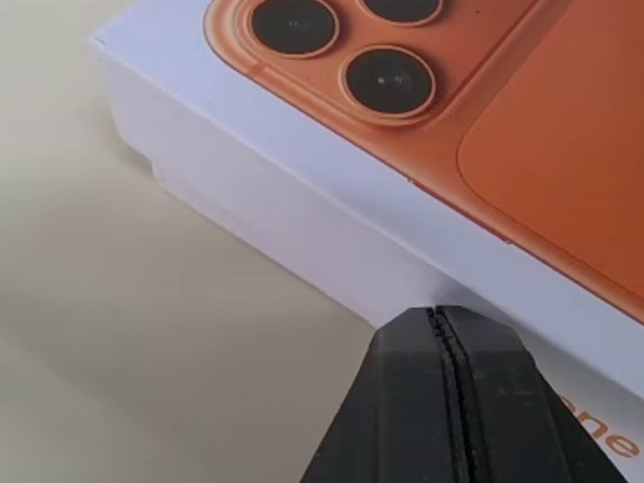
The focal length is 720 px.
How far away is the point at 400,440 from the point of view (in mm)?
64

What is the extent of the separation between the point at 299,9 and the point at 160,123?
1.14 inches

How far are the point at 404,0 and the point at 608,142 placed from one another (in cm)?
4.0

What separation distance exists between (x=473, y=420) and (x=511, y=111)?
0.056 metres

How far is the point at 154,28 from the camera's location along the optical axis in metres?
0.114

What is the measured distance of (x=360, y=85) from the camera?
0.108 m

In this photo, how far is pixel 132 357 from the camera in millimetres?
119

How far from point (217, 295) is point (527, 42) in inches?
2.63

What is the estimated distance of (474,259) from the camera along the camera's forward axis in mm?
94

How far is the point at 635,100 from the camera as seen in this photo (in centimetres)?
10.9

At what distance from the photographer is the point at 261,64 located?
11.1 cm

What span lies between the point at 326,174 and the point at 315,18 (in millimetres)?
30

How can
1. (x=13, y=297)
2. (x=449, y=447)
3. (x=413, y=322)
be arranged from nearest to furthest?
(x=449, y=447), (x=413, y=322), (x=13, y=297)

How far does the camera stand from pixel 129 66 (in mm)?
110

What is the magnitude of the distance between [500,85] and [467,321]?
40 millimetres

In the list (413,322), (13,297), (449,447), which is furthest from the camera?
(13,297)

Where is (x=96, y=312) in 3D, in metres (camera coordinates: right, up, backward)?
(-0.038, -0.012, -0.123)

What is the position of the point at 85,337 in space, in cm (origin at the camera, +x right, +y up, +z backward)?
(-3.9, -1.6, -12.1)

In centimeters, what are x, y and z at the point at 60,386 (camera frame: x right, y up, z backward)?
(-4.2, -2.3, -11.6)

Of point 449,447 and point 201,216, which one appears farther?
point 201,216

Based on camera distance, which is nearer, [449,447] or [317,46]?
[449,447]

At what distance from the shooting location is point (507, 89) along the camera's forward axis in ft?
0.355

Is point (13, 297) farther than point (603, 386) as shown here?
Yes
